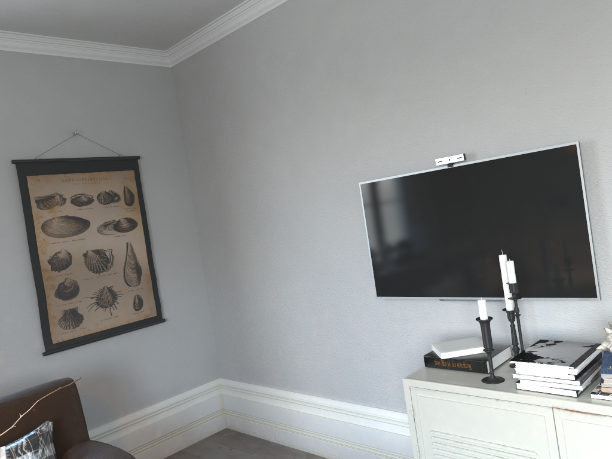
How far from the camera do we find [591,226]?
2.02 meters

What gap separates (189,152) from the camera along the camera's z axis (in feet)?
12.5

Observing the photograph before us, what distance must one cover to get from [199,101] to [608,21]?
8.34 ft

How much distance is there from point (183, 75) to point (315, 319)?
1.97m

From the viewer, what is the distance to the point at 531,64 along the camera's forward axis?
2.10 metres

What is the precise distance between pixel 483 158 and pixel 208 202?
2060mm

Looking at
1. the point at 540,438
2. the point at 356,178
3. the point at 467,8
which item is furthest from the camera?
the point at 356,178

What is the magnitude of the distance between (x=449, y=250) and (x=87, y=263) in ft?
7.12

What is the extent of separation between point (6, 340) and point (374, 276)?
2061mm

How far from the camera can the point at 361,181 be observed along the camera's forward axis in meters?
2.77

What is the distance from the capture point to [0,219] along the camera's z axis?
298 centimetres

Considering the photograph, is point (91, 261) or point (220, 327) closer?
point (91, 261)

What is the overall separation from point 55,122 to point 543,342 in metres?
2.93

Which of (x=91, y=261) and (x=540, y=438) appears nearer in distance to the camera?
(x=540, y=438)

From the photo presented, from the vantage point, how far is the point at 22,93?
3.12 meters

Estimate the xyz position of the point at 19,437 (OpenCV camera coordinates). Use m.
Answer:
(-1.29, 0.95, 2.38)

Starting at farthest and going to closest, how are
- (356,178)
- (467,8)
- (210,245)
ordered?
1. (210,245)
2. (356,178)
3. (467,8)

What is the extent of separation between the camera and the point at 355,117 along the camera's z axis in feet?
9.01

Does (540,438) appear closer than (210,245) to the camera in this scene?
Yes

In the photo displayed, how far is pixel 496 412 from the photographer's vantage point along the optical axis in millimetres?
1829

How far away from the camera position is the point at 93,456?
2327 millimetres

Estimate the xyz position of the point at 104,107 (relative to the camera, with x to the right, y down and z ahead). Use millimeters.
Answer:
(-1319, -777, 3466)

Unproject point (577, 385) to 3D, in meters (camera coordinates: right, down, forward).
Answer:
(0.86, 0.50, 1.67)
